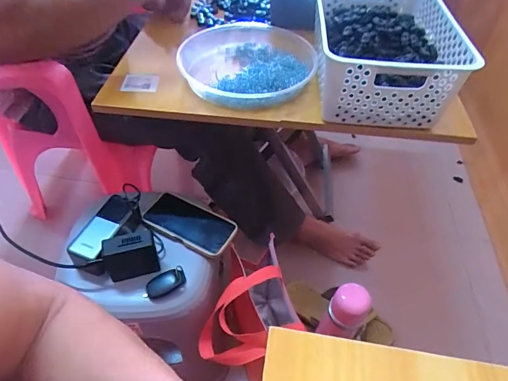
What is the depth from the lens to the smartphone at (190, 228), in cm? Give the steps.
Edges: (151, 205), (228, 243)
True size across the view ≈ 15.6 cm
Size in pixels = √((228 - 151)² + (243 - 205)²) = 86 px
Focal length ≈ 360 px
Depth = focal length · true size / size in pixels = 360 · 15.6 / 86 = 65.3 cm
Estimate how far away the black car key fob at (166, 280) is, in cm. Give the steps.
Edges: (146, 292), (184, 273)
True size across the view ≈ 6.9 cm
Size in pixels = √((184 - 146)² + (292 - 273)²) = 42 px
Depth = focal length · true size / size in pixels = 360 · 6.9 / 42 = 59.1 cm
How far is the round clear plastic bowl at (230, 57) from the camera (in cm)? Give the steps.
Edges: (176, 65), (317, 54)
True size across the view ≈ 24.7 cm
Size in pixels = √((317 - 176)² + (65 - 54)²) = 141 px
Depth = focal length · true size / size in pixels = 360 · 24.7 / 141 = 63.1 cm
